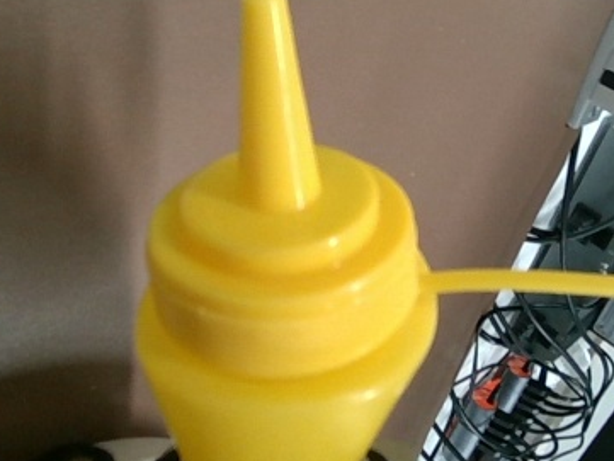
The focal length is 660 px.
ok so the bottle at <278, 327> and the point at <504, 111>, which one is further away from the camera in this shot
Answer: The point at <504, 111>
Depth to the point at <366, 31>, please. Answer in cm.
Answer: ~22.8 centimetres
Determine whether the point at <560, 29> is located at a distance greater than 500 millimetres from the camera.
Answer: No
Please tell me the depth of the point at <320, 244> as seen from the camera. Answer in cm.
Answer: ~8.0 centimetres
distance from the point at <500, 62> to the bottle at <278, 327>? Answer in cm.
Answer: ~27.5 centimetres
